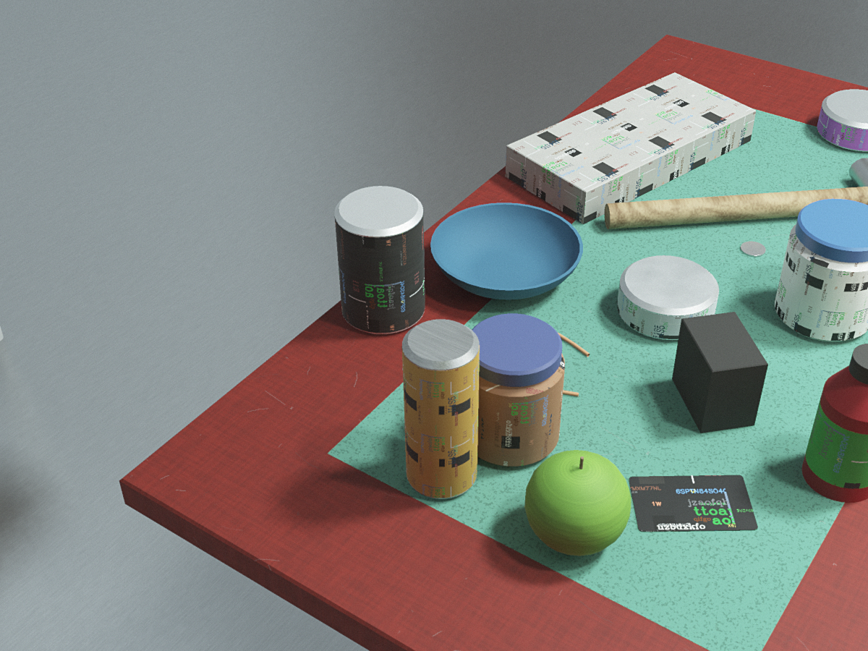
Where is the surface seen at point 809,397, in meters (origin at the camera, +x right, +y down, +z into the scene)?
(0.304, 0.058, 0.939)

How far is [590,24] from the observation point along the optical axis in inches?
123.36

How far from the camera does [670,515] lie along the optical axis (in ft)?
2.761

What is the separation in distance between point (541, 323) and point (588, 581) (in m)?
0.191

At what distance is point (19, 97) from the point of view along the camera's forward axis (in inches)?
111.80

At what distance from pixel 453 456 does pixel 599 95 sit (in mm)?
654

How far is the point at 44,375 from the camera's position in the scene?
2.034 meters

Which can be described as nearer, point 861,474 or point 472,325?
point 861,474

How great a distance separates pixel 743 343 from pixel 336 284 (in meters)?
1.411

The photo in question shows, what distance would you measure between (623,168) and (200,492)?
53.4 centimetres

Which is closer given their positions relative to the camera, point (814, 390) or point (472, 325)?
point (814, 390)

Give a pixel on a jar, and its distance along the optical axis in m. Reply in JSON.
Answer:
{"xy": [518, 389], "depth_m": 0.830}

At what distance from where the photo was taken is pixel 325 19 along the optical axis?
3.175 metres

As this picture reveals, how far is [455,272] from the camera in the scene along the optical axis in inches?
41.75

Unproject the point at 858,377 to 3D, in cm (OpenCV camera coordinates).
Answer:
(29.2, 3.6, 79.7)

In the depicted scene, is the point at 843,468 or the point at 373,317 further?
the point at 373,317

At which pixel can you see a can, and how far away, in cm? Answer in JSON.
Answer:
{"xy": [665, 295], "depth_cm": 98.9}

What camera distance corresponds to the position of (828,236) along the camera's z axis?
944 millimetres

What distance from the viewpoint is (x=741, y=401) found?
0.893 meters
